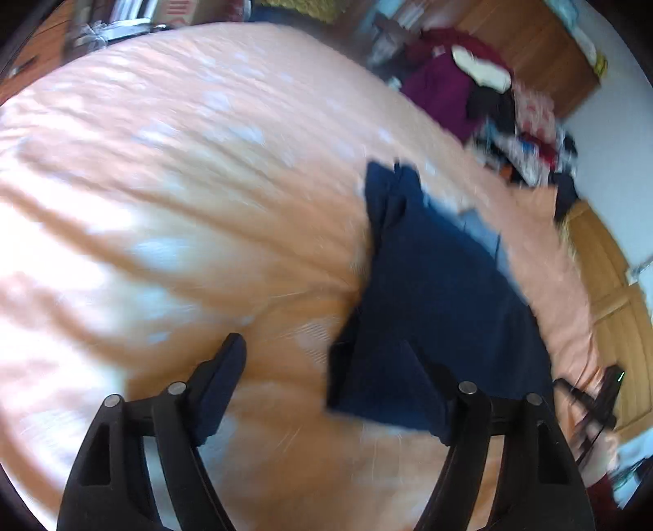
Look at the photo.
Query: Which one is closer to the lens, the spot at pixel x=195, y=133 or the orange bedspread near x=163, y=204, in this image? Format: JSON
Result: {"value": "orange bedspread near x=163, y=204"}
Query: If I drew a straight line from the spot at pixel x=195, y=133 to the spot at pixel x=334, y=277, how long would it be? (Unit: centimeters) Format: JSON
Result: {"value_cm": 15.4}
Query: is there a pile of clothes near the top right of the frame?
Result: Yes, a mixed pile.
Query: Quick check: how far is the orange bedspread near x=163, y=204 from the spot at pixel x=507, y=185? (Unit: centimeters) Format: JSON
Result: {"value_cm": 163.3}
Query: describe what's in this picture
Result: A wrist or handheld camera looks down at a bed with a shiny peach-orange cover and a dark folded garment on it, with black gripper parts in the foreground, a heap of clothes behind and another black gripper at the right edge.
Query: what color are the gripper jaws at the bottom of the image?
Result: The gripper jaws are black.
